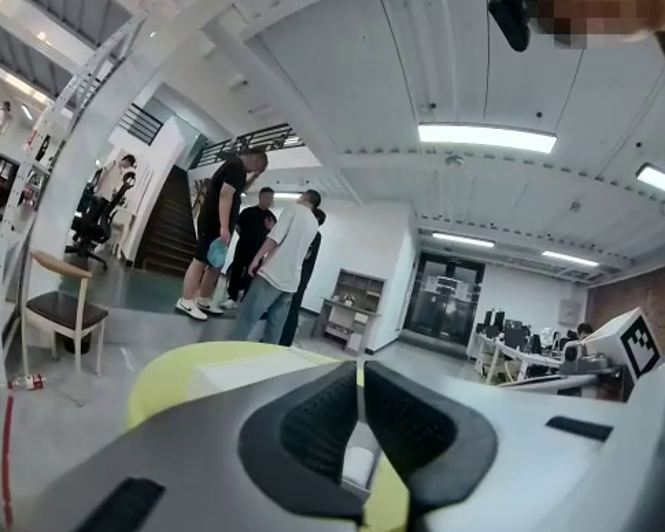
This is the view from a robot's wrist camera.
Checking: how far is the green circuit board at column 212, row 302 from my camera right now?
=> no green circuit board visible
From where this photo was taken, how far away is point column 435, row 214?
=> about 378 centimeters
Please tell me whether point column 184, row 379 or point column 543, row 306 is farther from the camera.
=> point column 543, row 306
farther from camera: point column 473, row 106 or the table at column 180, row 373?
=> point column 473, row 106
